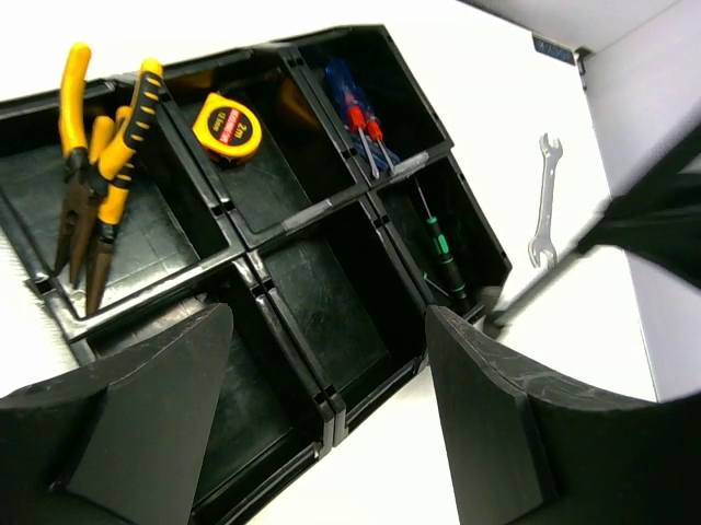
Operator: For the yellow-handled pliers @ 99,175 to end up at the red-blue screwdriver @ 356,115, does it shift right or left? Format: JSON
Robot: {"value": "right"}
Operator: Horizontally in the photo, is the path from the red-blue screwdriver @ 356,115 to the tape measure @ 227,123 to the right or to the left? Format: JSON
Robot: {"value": "left"}
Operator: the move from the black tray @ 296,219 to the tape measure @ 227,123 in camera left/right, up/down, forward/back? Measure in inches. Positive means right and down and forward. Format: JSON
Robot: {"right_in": -2.6, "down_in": -3.6, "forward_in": 2.1}
